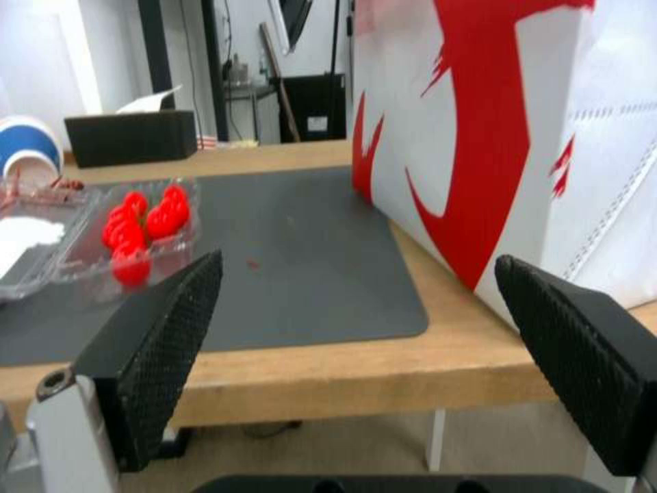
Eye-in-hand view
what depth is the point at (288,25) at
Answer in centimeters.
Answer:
123.7 centimeters
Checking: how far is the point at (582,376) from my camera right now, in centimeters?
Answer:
8.2 centimeters
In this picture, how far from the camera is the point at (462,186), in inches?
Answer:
8.9 inches
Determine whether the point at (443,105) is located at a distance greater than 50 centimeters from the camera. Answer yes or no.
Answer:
no
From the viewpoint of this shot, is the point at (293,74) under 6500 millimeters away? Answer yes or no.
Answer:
yes
